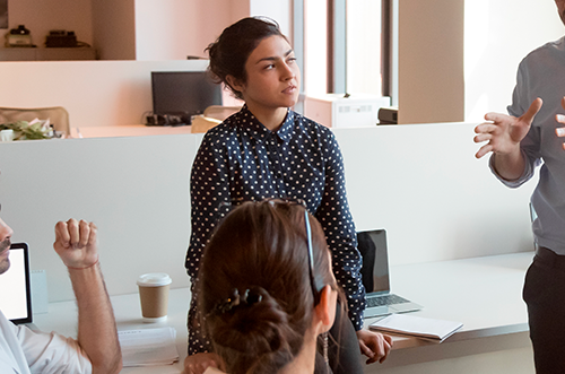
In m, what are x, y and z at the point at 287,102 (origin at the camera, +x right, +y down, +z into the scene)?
(0.01, -0.19, 1.85)

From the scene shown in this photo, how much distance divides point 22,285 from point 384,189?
1181mm

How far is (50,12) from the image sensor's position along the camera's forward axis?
1018cm

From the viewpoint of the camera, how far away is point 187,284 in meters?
2.56

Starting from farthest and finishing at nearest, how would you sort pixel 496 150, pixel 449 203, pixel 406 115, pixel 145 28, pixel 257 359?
1. pixel 145 28
2. pixel 406 115
3. pixel 449 203
4. pixel 496 150
5. pixel 257 359

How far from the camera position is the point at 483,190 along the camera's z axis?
2873mm

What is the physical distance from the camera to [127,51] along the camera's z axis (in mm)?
8580

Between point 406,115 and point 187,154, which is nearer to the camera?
point 187,154

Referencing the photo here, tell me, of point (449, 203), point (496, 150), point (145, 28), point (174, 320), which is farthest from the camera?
point (145, 28)

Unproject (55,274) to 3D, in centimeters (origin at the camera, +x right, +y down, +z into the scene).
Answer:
(-64, 24, 237)

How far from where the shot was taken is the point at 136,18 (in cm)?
815

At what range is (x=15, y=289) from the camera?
84.2 inches

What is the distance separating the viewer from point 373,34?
676 centimetres

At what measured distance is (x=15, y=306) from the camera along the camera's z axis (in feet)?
7.01

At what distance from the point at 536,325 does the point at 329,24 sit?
19.6 ft

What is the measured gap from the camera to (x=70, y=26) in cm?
1029

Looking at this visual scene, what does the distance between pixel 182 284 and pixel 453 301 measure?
2.68ft

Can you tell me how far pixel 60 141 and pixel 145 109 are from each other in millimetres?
3842

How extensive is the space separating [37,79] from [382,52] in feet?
8.49

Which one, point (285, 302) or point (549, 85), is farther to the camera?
point (549, 85)

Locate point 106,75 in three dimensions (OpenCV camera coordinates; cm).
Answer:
(-125, -79, 601)

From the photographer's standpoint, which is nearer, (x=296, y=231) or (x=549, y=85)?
(x=296, y=231)

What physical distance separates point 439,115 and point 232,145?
2.24m
